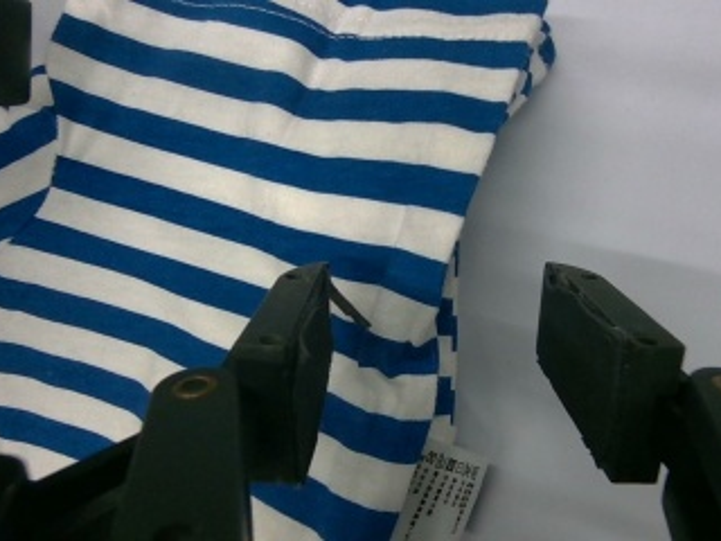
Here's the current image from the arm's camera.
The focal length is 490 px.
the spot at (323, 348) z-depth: 8.2 cm
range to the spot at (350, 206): 11.1 cm
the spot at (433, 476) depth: 10.6 cm
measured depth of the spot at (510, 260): 13.1 cm
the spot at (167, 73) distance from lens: 13.7 cm
